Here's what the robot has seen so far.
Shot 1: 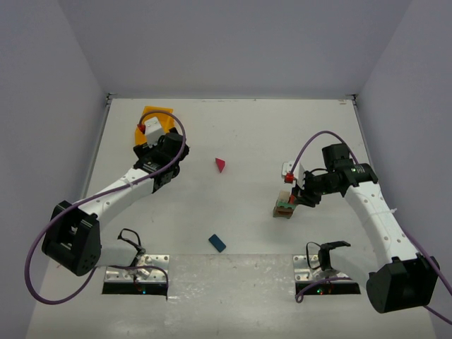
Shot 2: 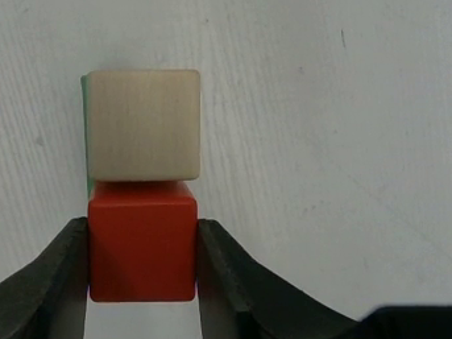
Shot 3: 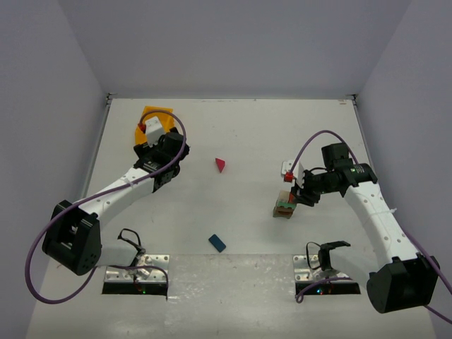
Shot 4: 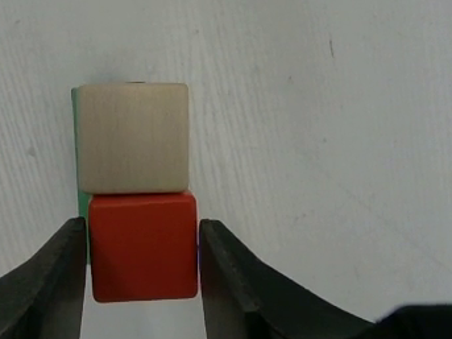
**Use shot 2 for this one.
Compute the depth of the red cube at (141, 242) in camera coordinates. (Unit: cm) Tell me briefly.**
13.2 cm, roughly.

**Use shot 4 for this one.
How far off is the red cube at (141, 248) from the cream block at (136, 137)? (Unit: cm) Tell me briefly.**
3.0 cm

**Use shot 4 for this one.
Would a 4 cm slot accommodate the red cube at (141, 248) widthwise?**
Yes

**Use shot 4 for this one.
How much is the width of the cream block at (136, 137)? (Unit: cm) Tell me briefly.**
Roughly 3.1 cm.

